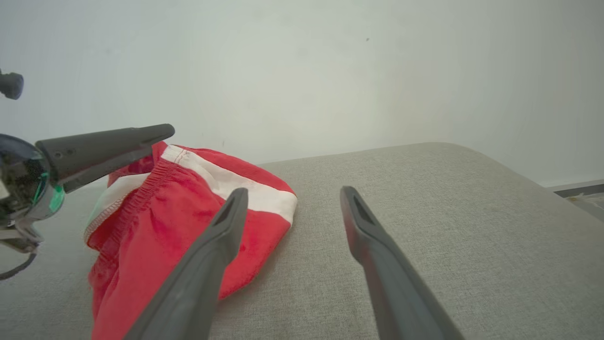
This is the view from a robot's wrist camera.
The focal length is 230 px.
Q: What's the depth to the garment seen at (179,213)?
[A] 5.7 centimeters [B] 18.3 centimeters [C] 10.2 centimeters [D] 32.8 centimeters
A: [B]
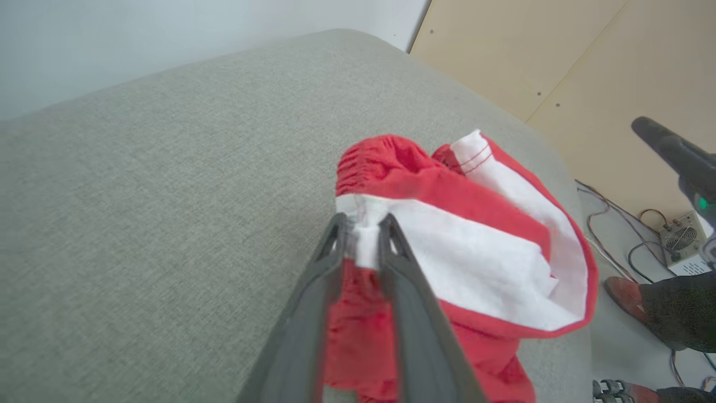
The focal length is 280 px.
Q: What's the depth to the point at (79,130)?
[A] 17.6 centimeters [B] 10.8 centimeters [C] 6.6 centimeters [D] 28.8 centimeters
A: [A]
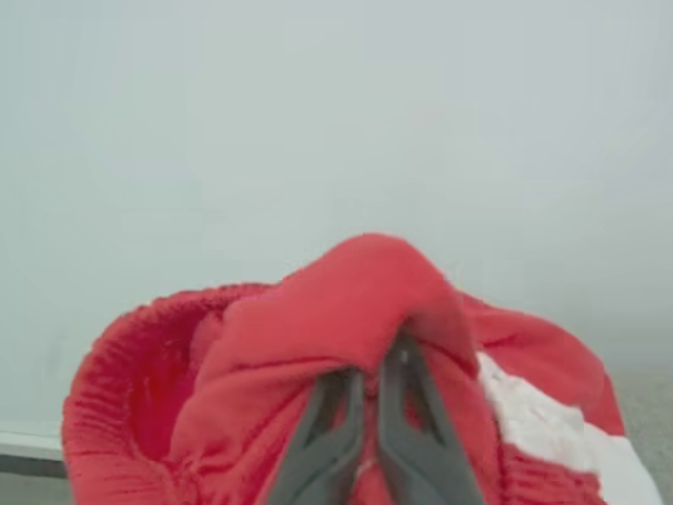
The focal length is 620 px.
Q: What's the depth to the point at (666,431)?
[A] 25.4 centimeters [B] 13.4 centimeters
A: [A]
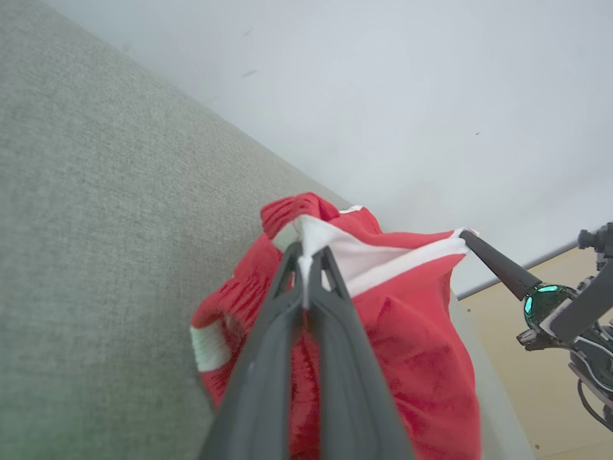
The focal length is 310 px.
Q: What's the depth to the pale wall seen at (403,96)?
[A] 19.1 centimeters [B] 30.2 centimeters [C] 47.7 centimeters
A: [C]
